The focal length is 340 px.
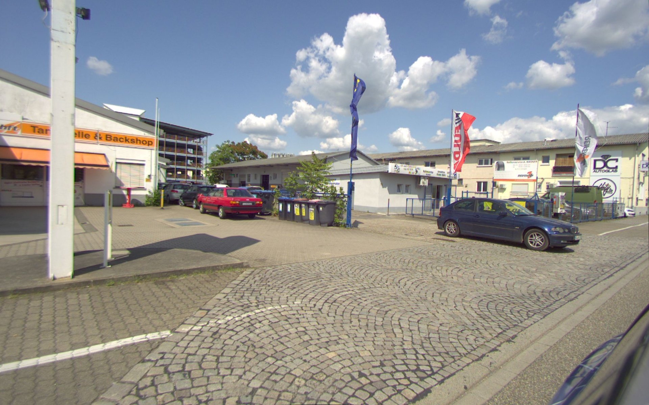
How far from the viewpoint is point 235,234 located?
10673 millimetres

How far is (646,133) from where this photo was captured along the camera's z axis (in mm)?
34922

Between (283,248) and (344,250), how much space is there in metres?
1.52

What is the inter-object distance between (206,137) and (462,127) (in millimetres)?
71074

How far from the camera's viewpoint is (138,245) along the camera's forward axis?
812 cm

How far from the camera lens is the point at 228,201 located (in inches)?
584

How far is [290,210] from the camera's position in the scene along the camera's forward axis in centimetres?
1569

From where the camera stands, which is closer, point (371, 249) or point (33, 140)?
point (371, 249)

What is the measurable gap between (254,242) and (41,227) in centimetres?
733

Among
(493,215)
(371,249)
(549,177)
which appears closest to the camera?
(371,249)

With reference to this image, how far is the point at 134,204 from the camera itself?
19.7 metres

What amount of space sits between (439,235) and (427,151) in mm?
45889

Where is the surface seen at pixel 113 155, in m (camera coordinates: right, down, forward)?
(-11.70, -2.35, 18.97)

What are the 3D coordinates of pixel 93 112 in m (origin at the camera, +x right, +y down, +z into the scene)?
(-12.36, -4.52, 18.30)

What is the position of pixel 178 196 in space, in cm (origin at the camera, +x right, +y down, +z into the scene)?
(-968, -11, 2293)

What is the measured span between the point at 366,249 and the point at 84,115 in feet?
58.4

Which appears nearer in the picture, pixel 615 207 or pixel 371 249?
pixel 371 249

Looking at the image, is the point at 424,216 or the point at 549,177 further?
the point at 549,177

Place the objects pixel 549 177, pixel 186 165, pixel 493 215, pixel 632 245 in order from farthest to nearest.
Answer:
pixel 186 165, pixel 549 177, pixel 632 245, pixel 493 215

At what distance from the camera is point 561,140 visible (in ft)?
134

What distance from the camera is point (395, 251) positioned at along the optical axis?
8139 millimetres

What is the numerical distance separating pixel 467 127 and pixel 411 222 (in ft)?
18.4

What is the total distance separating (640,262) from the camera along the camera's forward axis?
833 cm
